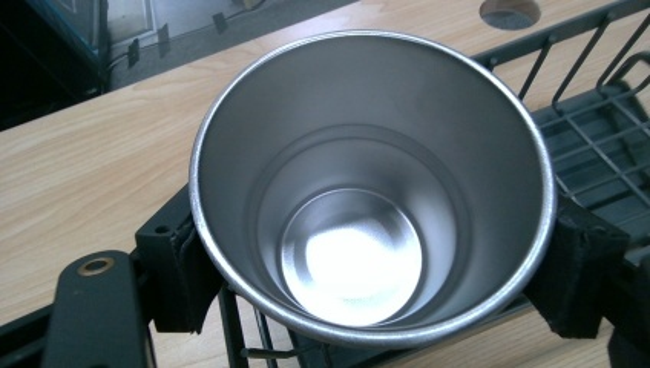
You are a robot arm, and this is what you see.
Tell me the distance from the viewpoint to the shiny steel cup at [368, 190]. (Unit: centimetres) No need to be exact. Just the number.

13

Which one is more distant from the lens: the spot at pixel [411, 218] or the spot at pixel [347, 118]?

spot at pixel [411, 218]

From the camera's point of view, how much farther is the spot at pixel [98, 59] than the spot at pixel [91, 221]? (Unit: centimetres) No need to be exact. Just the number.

100

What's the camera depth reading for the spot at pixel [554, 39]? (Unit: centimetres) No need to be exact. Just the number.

14

